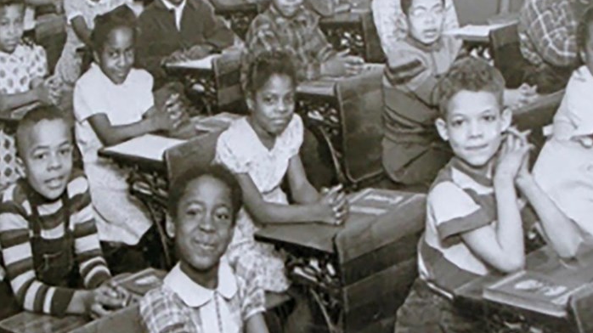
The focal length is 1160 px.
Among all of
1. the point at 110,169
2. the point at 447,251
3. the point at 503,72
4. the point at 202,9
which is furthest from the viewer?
the point at 202,9

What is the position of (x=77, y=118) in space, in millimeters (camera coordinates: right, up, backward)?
(-543, 120, -2851)

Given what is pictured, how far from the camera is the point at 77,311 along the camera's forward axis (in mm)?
1835

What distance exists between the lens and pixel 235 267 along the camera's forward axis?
1.68 metres

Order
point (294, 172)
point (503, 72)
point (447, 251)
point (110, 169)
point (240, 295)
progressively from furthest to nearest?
point (503, 72) → point (110, 169) → point (294, 172) → point (447, 251) → point (240, 295)

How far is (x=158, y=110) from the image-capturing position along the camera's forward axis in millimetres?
2851

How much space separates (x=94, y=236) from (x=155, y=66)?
1773 mm

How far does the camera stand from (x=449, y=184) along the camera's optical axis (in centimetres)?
188

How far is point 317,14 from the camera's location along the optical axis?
12.8 ft

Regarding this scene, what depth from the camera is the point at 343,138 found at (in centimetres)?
276

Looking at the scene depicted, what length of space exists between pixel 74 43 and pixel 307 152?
148cm

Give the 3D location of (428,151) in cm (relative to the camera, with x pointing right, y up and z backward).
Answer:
(33, 4, -290)

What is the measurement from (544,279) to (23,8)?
204 centimetres

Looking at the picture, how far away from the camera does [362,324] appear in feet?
6.68

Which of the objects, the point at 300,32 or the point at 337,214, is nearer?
the point at 337,214

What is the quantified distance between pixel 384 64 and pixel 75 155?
2.85 feet

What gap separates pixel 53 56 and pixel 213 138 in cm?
189

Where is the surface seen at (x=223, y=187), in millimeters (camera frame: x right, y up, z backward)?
(-94, -27, -1495)

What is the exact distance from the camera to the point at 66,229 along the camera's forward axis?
2018 millimetres

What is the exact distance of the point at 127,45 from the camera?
282cm

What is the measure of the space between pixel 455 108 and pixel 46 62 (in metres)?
1.84

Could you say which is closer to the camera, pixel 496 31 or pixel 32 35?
pixel 496 31

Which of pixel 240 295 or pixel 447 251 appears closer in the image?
pixel 240 295
